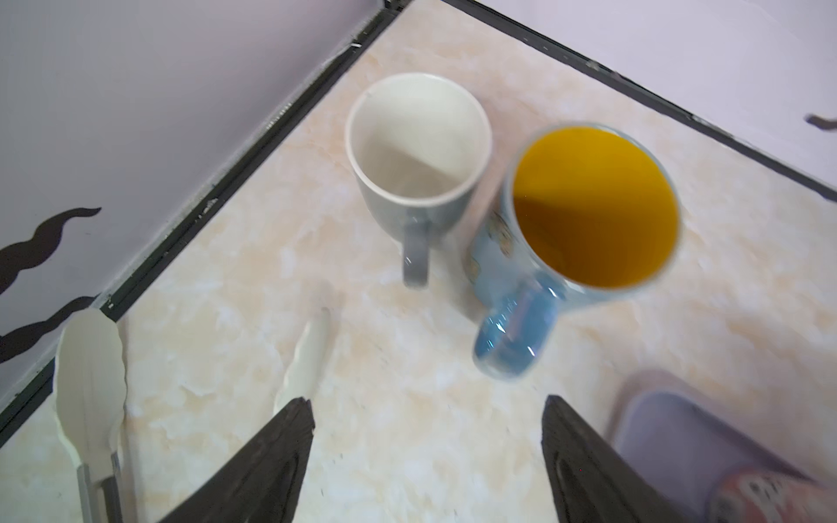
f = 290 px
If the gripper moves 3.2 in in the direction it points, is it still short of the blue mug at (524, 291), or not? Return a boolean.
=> False
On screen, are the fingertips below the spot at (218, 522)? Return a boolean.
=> False
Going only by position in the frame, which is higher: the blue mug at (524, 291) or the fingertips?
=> The blue mug at (524, 291)
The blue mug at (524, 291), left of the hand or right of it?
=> Right
